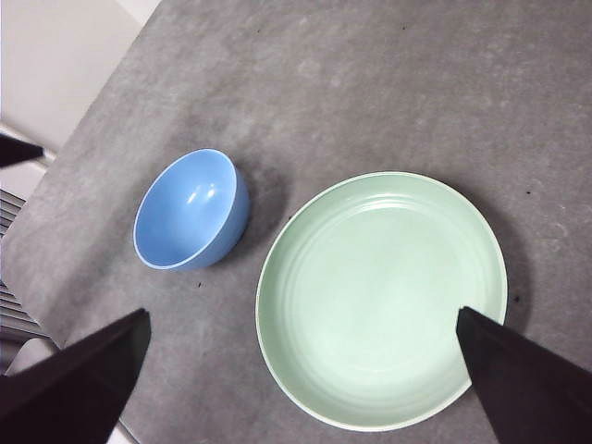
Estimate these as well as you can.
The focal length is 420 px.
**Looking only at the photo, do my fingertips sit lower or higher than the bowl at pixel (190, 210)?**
lower

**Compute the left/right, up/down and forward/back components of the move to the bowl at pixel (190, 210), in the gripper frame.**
left by 0.133 metres, down by 0.093 metres, forward by 0.356 metres

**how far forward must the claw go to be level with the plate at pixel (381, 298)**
roughly 0.182 metres

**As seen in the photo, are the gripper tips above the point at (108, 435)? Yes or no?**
yes

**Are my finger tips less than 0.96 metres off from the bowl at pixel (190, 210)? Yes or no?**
yes

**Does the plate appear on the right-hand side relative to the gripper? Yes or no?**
yes

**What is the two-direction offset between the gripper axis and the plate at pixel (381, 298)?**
right by 0.061 metres, down by 0.105 metres

